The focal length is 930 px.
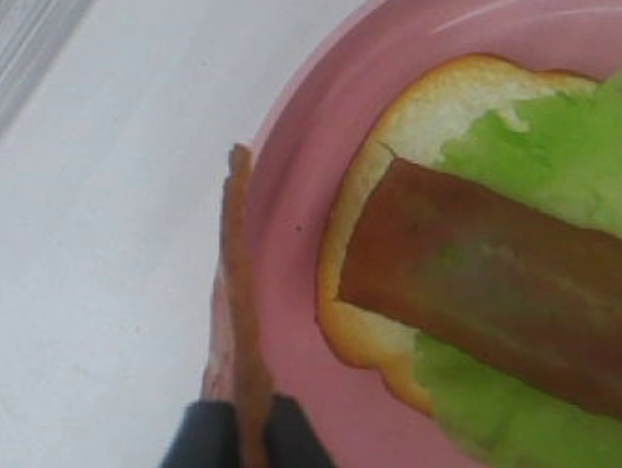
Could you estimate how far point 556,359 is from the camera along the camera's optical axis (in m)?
0.244

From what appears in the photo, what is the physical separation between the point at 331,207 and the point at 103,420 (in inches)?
3.69

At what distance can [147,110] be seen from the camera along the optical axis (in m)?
0.284

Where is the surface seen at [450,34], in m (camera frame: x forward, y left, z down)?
(0.274, -0.040, -0.058)

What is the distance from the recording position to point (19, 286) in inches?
11.02

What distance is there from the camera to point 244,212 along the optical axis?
0.252 meters

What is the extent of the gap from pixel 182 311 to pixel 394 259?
2.85 inches

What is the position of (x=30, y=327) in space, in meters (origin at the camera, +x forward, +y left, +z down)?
(0.279, 0.086, 0.029)

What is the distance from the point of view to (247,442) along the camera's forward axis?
10.5cm

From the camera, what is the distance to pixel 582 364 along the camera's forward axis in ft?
0.800

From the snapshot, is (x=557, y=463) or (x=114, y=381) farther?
(x=114, y=381)

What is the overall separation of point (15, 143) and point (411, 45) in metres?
0.124

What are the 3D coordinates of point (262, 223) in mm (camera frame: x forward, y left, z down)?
(263, 14, -3)

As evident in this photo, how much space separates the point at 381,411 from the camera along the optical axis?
26.9 cm

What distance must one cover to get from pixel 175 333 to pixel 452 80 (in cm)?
10.9

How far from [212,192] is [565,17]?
0.115 meters

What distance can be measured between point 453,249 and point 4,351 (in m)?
0.139

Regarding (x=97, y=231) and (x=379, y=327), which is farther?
(x=97, y=231)

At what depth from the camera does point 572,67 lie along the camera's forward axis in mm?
278

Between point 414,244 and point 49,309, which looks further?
point 49,309

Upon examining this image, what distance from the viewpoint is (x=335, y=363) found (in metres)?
0.269
